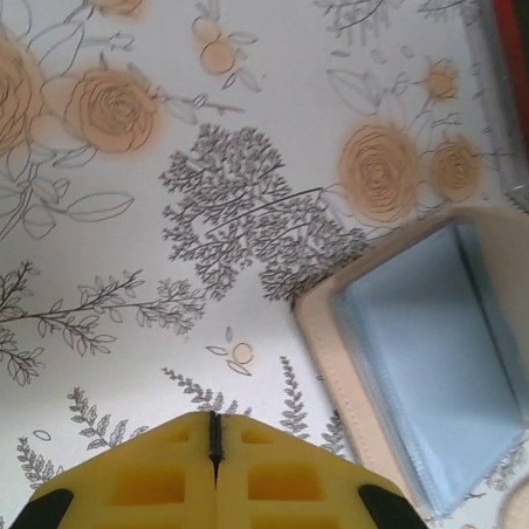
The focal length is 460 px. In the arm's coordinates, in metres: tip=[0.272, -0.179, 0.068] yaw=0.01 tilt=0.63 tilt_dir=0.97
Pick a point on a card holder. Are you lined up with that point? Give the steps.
Card holder: at (432, 371)
Spot straight below the gripper: (147, 388)
Gap right in the picture ≈ 0.111 m
Gap up in the picture ≈ -0.002 m
Picture right, in the arm's axes = (cos(yaw), sin(yaw)) = (cos(0.01), sin(0.01)) = (1.000, 0.010)
Picture up, in the arm's axes = (-sin(yaw), cos(yaw)) = (-0.010, 1.000)
Move = gap right × picture right + gap up × picture up = 0.111 × (1.000, 0.010) + (-0.002) × (-0.010, 1.000) = (0.111, -0.001) m
New position = tip + move = (0.272, -0.179) + (0.111, -0.001) = (0.383, -0.180) m
Distance to move = √(0.111² + (-0.001)²) = 0.111 m
Lined up (within 0.02 m)? 0.111 ≥ 0.02, so no
